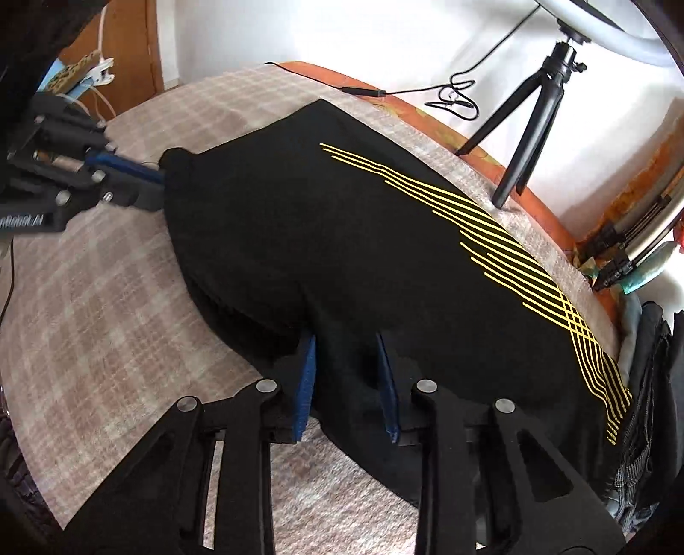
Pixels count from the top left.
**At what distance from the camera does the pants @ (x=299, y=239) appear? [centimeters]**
The camera is 16.6 centimeters from the pants @ (x=299, y=239).

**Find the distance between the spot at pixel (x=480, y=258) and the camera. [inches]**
7.4 inches.

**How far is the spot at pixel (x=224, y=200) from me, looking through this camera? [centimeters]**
Estimated at 17.2 centimeters.

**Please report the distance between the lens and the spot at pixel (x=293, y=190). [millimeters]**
That's 188 millimeters.

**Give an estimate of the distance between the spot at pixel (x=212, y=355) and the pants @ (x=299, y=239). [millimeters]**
Somewhere around 89 millimeters.

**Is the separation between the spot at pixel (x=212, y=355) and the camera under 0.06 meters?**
no

